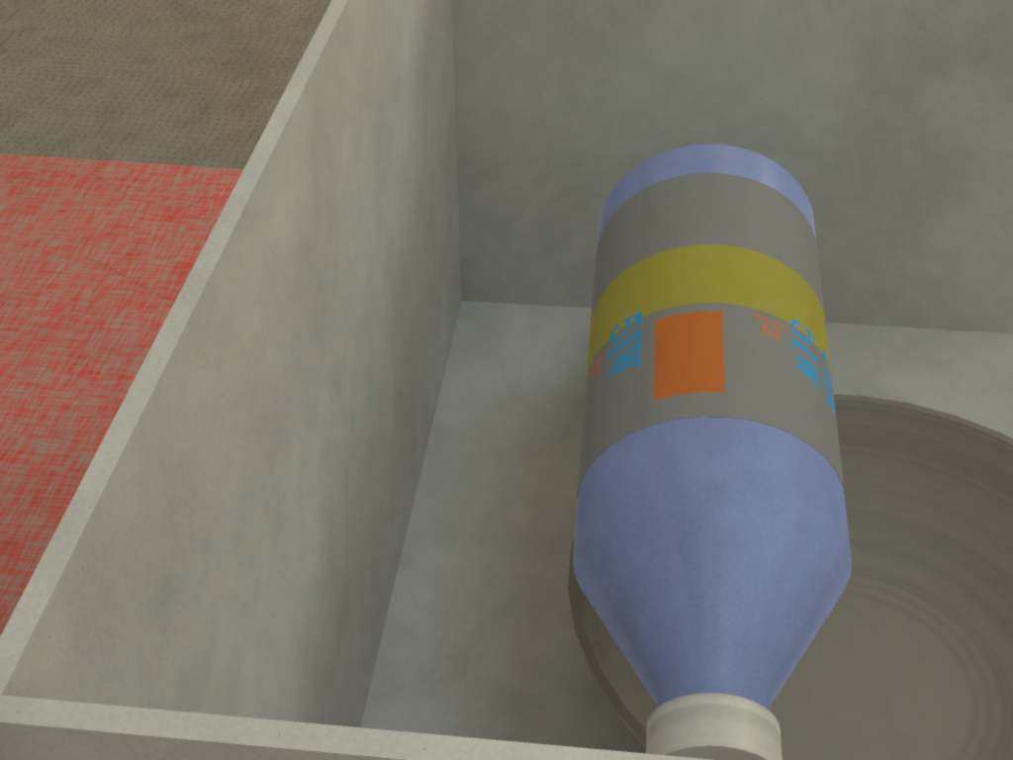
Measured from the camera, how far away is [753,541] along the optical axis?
30.8 centimetres

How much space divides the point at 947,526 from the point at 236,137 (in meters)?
2.06

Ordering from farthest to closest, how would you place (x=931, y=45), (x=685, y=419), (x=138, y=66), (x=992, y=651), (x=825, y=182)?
1. (x=138, y=66)
2. (x=825, y=182)
3. (x=931, y=45)
4. (x=992, y=651)
5. (x=685, y=419)

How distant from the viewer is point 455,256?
0.58m

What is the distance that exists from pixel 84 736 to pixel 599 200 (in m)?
0.43

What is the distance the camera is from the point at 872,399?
1.566 feet

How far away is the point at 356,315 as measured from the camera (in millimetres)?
383

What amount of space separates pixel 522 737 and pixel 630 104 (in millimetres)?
258

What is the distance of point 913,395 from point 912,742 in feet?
0.59

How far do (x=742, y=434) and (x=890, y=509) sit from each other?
0.18m

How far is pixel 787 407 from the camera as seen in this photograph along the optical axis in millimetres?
333

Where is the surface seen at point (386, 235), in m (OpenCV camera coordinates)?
(-0.038, -0.046, 0.420)

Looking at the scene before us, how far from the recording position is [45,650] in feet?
0.61

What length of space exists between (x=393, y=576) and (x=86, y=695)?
274 mm

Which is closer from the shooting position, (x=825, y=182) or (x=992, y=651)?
(x=992, y=651)

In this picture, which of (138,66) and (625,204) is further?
(138,66)

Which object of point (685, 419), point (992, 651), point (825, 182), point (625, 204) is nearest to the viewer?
point (685, 419)

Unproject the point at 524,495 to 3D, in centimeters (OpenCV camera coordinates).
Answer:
(0.7, 4.4, 51.4)

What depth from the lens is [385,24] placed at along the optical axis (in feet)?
1.30

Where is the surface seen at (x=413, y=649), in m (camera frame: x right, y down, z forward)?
(-0.032, 0.092, 0.456)

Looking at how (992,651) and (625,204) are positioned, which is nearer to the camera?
(625,204)

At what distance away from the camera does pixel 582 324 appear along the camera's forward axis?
59.9cm

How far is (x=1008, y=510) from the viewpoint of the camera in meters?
0.46
